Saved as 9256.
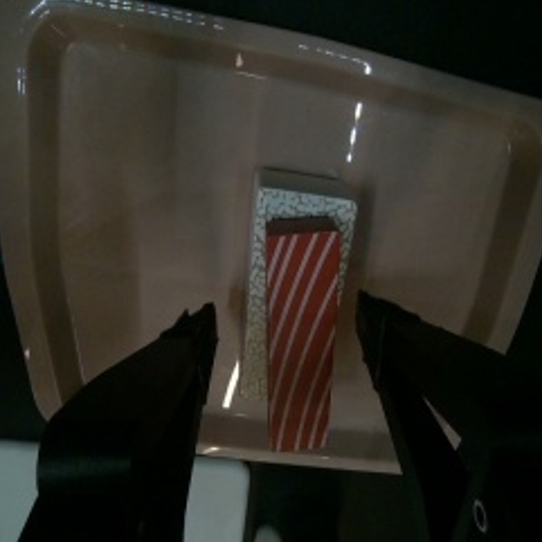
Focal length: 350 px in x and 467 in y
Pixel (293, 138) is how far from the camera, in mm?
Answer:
146 millimetres
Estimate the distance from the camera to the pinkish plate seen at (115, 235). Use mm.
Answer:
155 millimetres
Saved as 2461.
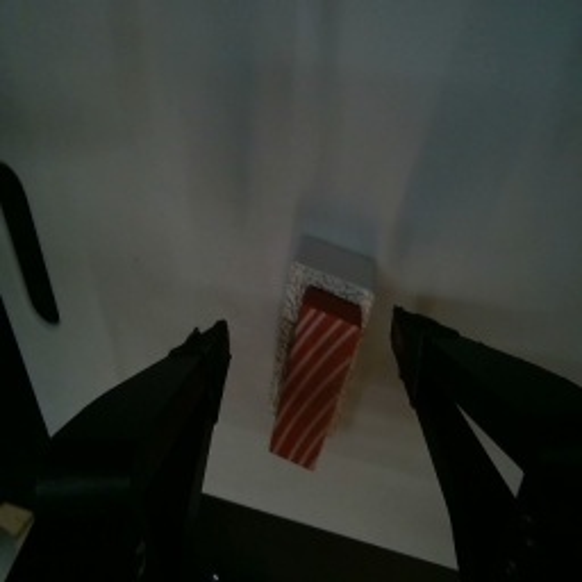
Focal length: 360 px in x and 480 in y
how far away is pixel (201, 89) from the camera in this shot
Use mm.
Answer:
170 millimetres
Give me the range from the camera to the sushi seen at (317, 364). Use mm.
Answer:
170 millimetres
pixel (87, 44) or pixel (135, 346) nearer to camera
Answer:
pixel (87, 44)
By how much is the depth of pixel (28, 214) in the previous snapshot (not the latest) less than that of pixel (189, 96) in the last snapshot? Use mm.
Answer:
36 millimetres
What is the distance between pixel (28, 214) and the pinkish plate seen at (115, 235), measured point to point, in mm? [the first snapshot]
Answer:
33 millimetres
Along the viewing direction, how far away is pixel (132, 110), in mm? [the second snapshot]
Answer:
183 millimetres
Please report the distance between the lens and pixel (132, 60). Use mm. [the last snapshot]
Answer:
173 millimetres
